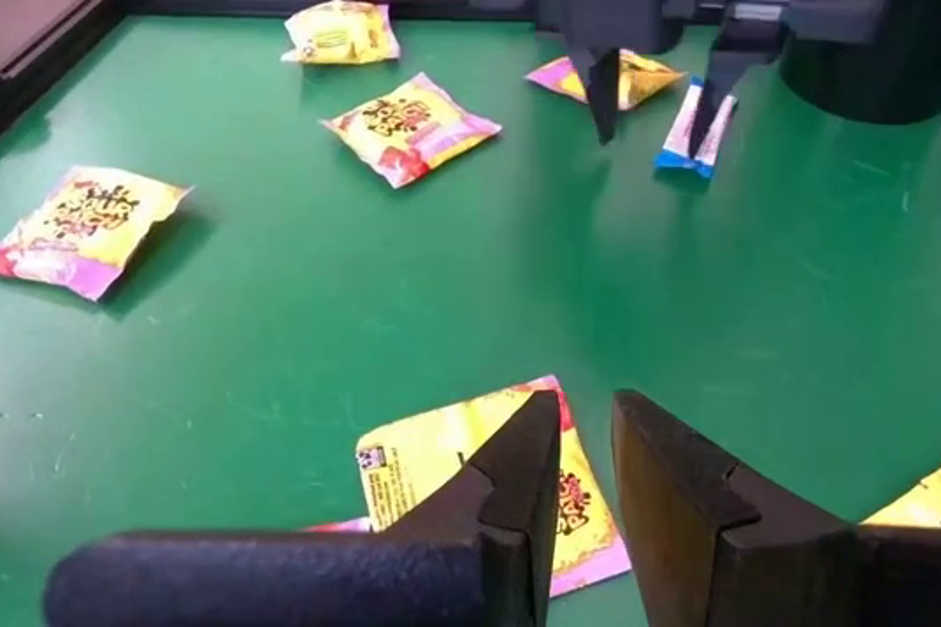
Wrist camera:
What's the distance from my viewpoint to the yellow packet at [429, 457]? Answer in cm. 21.4 cm.
The yellow packet at [429, 457] is to the right of the end effector, true? No.
